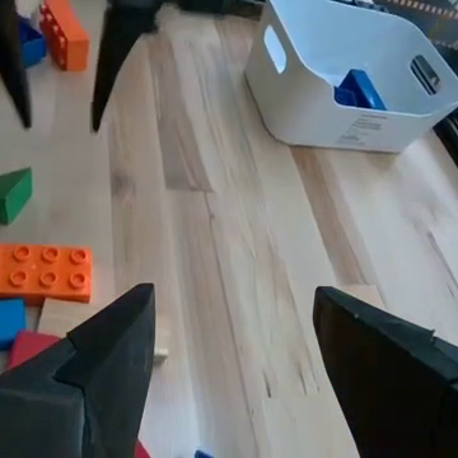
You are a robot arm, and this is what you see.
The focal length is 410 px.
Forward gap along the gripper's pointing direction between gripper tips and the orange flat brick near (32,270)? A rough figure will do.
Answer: 12 cm.
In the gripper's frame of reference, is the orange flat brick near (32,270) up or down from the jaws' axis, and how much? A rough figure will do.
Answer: Down 5 cm.
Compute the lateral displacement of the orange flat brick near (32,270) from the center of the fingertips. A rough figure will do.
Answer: Left 11 cm.
